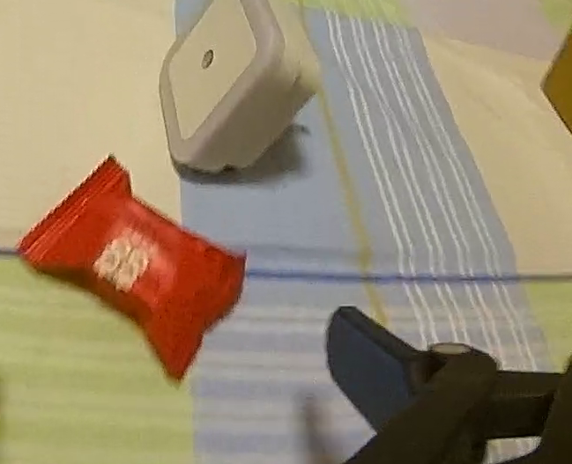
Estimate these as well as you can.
Looking at this photo, what's the depth of the spot at (247, 249), in mm? Tell me briefly.
About 232 millimetres from the camera.
Looking at this photo, what's the depth of the spot at (551, 156), in mm? Tell me briefly.
About 337 millimetres from the camera.
Looking at this photo, what's the depth of the spot at (241, 313), in mm? Tell me briefly.
About 215 millimetres from the camera.
Looking at this photo, what's the depth of the spot at (115, 197), in mm? Tell me briefly.
About 205 millimetres from the camera.
Looking at this photo, what's the depth of the spot at (204, 11), in mm? Tell me briefly.
About 247 millimetres from the camera.
Looking at this photo, what's the depth of the spot at (325, 224), in mm? Tell me briefly.
About 253 millimetres from the camera.
Range to the spot at (447, 147), in mm? Tell me briefly.
310 millimetres from the camera.
